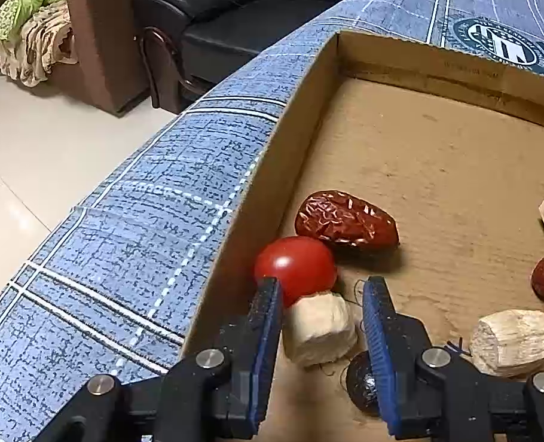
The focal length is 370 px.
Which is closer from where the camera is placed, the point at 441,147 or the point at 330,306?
the point at 330,306

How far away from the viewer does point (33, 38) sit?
4.362ft

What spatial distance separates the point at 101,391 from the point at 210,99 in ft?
0.677

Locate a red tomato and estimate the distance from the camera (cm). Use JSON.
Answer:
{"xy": [296, 268], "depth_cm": 13.3}

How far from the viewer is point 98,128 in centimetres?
145.0

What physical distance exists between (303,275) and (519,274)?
110 mm

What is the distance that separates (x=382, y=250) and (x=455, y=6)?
15.70 inches

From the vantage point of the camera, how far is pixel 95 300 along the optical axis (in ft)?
0.491

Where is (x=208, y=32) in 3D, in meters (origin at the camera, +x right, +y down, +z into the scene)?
(-0.227, -0.610, 1.087)

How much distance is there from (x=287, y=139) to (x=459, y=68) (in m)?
0.147

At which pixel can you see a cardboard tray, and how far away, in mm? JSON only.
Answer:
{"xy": [445, 148], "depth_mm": 205}

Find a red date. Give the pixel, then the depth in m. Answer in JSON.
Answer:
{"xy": [347, 220], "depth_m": 0.149}

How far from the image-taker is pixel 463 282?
15.1 centimetres

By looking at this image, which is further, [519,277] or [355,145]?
[355,145]

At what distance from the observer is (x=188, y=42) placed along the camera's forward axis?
1120 millimetres

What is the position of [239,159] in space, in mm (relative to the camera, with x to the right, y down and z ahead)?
(-18, -33, 198)

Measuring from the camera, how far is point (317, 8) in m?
1.182

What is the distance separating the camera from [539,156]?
7.88 inches

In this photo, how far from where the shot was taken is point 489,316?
11.9 centimetres

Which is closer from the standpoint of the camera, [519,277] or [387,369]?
[387,369]
